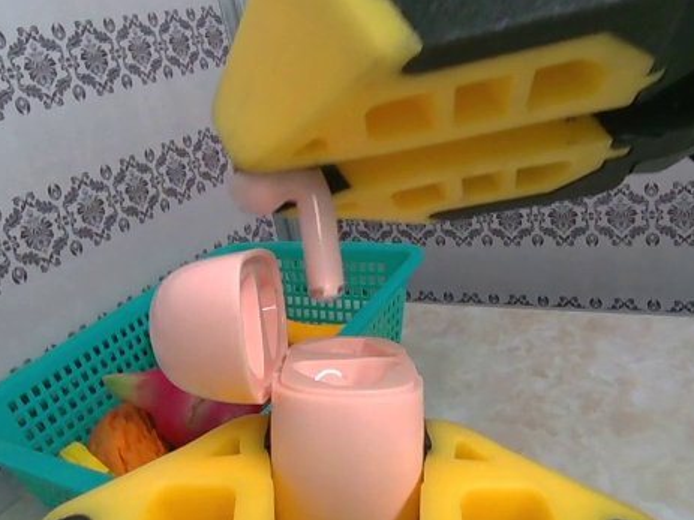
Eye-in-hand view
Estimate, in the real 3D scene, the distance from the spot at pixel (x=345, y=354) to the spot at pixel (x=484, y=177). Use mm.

49 millimetres

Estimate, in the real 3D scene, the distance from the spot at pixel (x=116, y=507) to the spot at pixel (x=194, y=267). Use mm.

34 millimetres

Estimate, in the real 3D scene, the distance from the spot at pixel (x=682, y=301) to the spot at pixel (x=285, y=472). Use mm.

668 millimetres

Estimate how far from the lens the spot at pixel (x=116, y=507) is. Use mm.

65 millimetres

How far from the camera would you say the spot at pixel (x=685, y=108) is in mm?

98 millimetres

